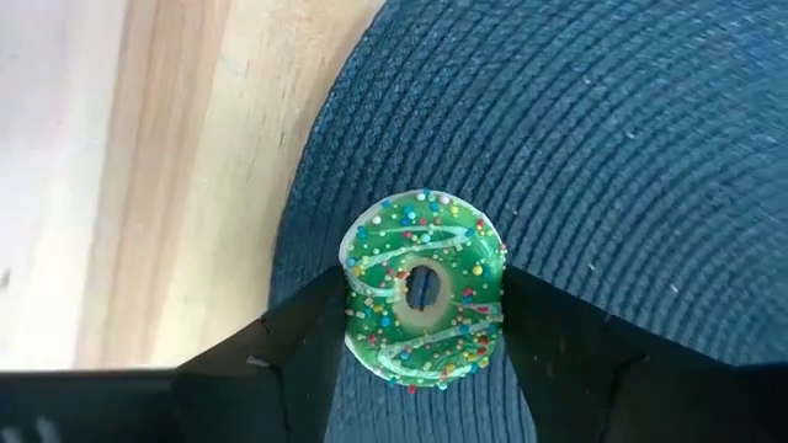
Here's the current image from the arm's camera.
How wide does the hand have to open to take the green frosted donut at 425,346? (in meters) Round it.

0.04 m.

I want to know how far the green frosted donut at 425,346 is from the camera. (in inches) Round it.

4 in.

